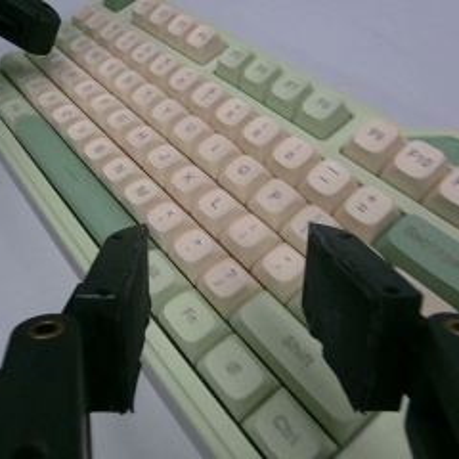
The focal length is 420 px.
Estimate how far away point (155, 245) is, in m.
0.170
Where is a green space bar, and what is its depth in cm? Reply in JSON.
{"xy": [100, 213], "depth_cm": 17.9}
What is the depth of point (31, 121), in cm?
22.6
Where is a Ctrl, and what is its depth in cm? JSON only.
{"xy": [285, 433], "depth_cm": 11.8}
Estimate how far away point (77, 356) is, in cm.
6.2
